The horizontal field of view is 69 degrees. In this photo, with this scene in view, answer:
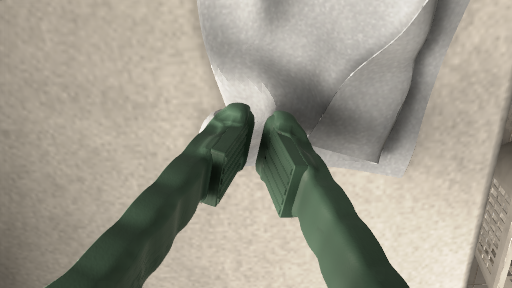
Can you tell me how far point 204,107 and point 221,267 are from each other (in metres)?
0.13

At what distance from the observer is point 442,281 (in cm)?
28.2

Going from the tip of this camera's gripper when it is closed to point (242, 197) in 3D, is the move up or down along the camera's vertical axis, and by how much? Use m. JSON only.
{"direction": "down", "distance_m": 0.039}

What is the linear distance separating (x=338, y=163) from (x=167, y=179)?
14.2cm

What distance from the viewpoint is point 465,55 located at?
8.11 inches

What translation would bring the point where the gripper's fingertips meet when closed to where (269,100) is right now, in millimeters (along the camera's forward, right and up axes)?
(11, 7, 19)

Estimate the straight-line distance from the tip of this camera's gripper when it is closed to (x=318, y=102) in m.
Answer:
0.05

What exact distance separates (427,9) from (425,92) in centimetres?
5.6

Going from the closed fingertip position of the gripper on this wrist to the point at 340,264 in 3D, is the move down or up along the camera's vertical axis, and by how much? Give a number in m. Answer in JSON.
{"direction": "down", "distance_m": 0.039}

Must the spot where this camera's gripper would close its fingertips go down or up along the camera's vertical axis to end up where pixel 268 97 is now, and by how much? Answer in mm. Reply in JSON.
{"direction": "up", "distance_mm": 20}

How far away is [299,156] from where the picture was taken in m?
0.14

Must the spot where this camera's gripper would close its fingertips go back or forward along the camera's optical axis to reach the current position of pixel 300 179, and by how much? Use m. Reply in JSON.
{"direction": "back", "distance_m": 0.037}

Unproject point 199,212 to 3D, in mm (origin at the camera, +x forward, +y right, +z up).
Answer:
(254, -38, -46)

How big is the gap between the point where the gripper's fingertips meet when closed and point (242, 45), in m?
0.05

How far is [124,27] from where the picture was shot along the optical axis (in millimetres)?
200

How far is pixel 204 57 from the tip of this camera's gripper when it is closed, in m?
0.06

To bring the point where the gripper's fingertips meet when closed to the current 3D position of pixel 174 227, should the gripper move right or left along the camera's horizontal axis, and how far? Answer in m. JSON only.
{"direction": "left", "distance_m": 0.025}

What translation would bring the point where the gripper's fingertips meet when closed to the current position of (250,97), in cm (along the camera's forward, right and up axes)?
(1.4, -0.2, 2.0)

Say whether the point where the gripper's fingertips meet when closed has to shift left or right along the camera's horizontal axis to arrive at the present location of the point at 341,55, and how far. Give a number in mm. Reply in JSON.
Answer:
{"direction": "right", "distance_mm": 46}

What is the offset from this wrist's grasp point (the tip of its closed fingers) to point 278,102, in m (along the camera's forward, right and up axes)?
(0.011, 0.012, 0.017)
